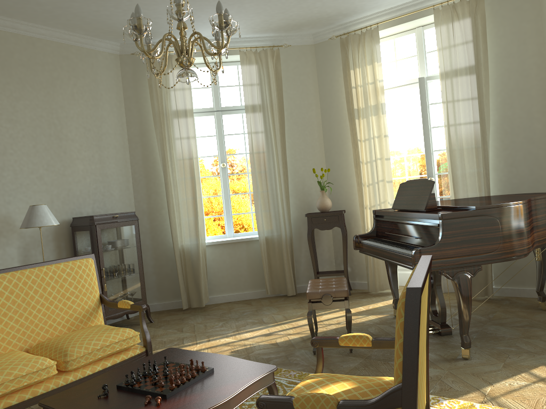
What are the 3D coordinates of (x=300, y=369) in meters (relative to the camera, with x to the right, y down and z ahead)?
(0.22, 1.33, 3.80)

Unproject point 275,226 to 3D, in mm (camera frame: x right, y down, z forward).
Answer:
(40, 296, 6481)

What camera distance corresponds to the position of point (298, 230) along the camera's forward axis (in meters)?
6.70

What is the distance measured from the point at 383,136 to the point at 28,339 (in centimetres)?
457

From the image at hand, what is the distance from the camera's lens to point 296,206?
6.69 m

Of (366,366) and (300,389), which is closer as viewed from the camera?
(300,389)

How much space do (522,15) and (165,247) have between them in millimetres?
5108

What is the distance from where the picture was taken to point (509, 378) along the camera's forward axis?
3.27m

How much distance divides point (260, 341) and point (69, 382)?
2055 millimetres

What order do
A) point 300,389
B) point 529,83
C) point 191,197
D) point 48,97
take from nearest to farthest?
point 300,389 → point 529,83 → point 48,97 → point 191,197

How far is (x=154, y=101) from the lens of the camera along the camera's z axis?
6.23m

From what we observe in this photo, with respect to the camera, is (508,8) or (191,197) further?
(191,197)

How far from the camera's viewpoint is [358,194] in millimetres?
6268

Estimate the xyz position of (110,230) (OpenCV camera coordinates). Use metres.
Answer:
(-1.87, 0.30, 5.43)

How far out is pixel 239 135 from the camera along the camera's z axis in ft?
22.6

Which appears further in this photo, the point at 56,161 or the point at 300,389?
the point at 56,161

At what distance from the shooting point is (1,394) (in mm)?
2635

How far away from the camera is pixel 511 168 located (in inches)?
209

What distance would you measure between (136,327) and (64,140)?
2391mm

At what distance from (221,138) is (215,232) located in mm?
1366

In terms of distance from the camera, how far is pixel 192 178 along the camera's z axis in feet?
20.4

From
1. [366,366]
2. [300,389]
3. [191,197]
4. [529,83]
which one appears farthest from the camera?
[191,197]

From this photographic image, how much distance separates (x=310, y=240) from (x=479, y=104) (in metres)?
2.62
